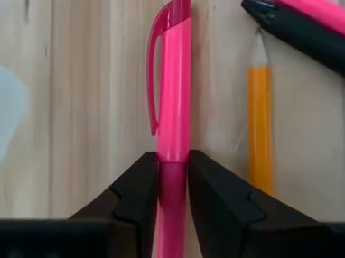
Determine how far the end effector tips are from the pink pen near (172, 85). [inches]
1.2 inches.
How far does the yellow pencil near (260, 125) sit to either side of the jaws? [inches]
Right by 1.1 inches.
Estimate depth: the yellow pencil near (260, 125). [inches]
3.9 inches.
